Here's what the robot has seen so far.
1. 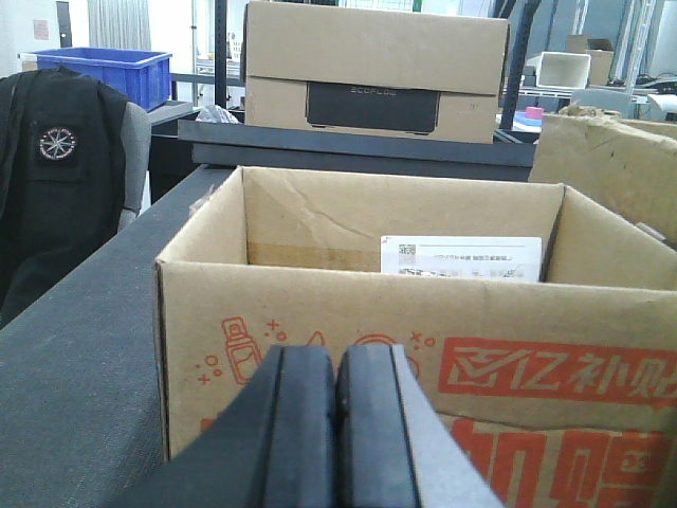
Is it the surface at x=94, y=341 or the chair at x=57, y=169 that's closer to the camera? surface at x=94, y=341
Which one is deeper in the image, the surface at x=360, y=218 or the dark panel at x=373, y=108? dark panel at x=373, y=108
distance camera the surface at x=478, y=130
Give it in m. 1.003
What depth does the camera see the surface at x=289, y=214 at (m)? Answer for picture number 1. 0.353
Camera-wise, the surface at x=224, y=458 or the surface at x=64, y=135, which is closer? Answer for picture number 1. surface at x=224, y=458
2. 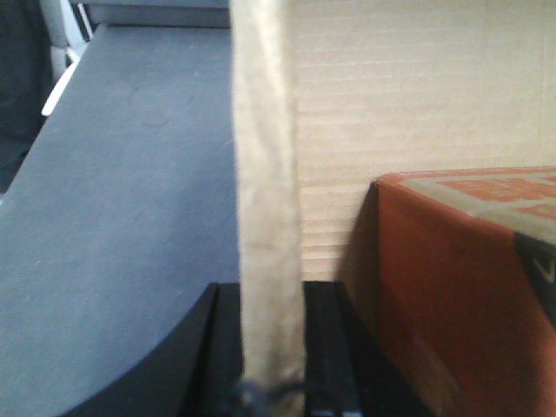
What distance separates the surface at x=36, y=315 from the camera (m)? 0.476
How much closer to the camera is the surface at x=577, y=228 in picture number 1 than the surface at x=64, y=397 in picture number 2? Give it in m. 0.094
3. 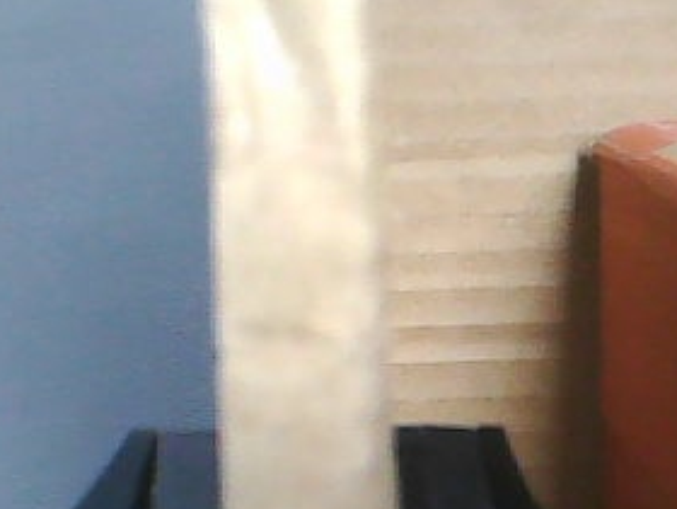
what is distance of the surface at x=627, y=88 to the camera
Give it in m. 0.245
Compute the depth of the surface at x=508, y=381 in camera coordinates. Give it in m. 0.246
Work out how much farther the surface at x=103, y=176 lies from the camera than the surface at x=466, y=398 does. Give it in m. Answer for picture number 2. 0.478
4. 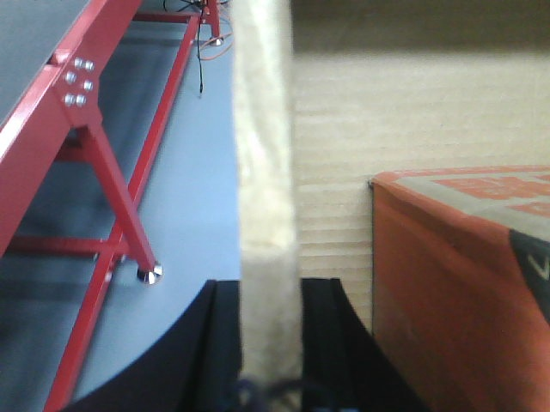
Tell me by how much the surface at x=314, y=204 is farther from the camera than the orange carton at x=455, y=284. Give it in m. 0.077
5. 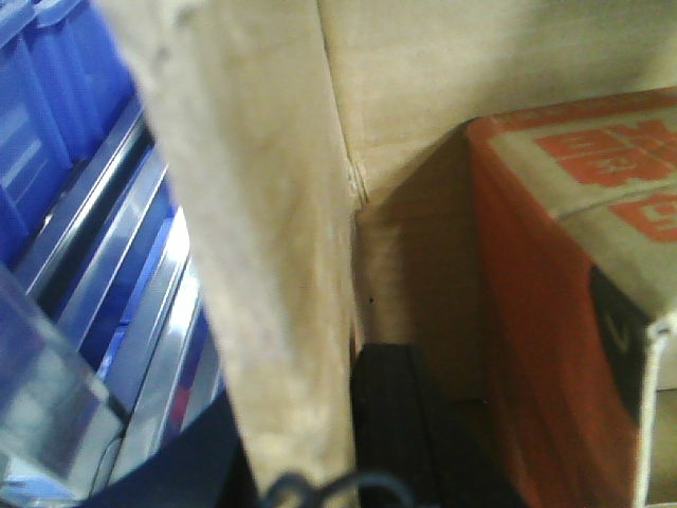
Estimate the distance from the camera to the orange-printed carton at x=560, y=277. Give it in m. 0.127
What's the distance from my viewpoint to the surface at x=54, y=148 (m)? 0.497
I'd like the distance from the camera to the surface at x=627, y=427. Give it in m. 0.107
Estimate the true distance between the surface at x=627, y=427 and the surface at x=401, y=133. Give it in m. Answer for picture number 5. 0.143
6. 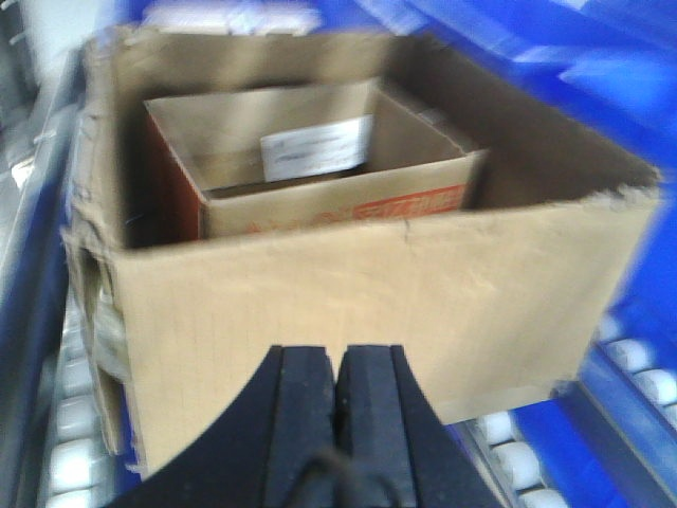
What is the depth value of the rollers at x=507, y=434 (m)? 0.373
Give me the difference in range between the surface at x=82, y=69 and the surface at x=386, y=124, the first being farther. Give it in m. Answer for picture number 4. 0.539
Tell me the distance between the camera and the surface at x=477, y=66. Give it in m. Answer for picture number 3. 0.237
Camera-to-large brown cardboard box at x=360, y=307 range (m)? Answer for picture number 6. 0.260
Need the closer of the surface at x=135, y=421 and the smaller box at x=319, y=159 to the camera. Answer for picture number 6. surface at x=135, y=421
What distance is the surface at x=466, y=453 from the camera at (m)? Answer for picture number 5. 0.071
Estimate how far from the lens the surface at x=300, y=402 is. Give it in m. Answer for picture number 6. 0.087
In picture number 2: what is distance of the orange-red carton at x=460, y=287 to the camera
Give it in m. 0.139
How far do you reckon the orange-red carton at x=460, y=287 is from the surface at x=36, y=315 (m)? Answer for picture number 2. 0.475
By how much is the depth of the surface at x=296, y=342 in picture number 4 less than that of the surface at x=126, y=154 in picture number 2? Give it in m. 0.578
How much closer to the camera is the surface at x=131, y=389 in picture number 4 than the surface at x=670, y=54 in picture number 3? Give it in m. 0.178
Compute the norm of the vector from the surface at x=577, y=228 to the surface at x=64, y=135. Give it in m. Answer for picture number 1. 1.005
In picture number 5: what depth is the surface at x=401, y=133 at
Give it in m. 0.220
